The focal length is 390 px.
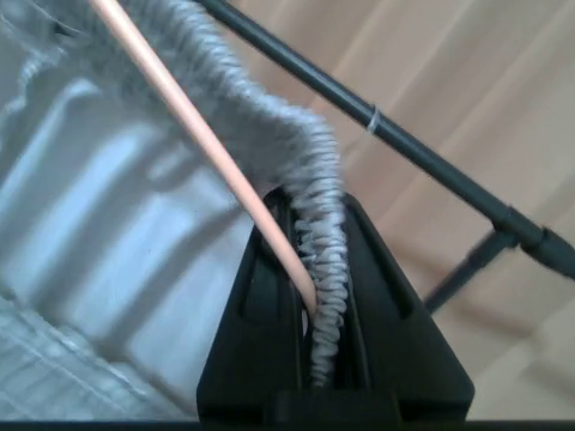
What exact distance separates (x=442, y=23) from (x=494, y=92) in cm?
10.9

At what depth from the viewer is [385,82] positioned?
52.2 centimetres

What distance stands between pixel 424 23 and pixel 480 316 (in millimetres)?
472

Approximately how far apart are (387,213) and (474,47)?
0.252m

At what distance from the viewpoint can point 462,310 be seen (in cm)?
65.9

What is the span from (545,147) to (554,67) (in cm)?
10.1

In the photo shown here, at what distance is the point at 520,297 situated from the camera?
0.629 m

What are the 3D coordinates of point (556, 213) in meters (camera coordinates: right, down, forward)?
(0.380, -0.003, 0.552)

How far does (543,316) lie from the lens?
63.8cm

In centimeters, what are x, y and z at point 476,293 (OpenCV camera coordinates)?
(30.9, 12.8, 64.0)

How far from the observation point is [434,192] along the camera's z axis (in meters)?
0.578

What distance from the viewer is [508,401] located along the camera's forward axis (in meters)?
0.738

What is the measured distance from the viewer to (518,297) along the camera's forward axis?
0.630 meters

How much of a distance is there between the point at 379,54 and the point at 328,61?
0.066 m

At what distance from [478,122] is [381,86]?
0.136m

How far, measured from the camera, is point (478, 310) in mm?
653

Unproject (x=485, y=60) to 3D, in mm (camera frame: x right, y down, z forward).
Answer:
(247, -193, 486)

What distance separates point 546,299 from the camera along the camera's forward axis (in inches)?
24.54
